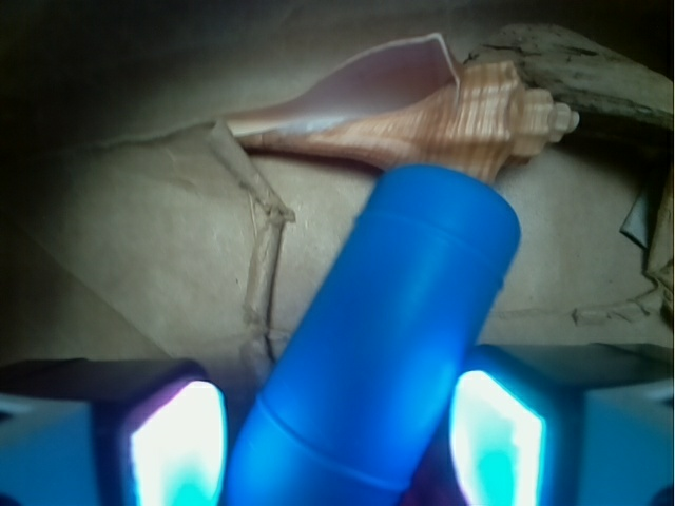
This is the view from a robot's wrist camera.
- Are the camera and the spot at <424, 227> separated by more than 3 cm?
- Yes
- Are the camera and the spot at <243, 158> separated by more than 20 cm?
- No
- Are the camera and the spot at <62, 199> separated by more than 4.4 cm?
- Yes
- Are the camera and the spot at <52, 123> separated by more than 4 cm?
- Yes
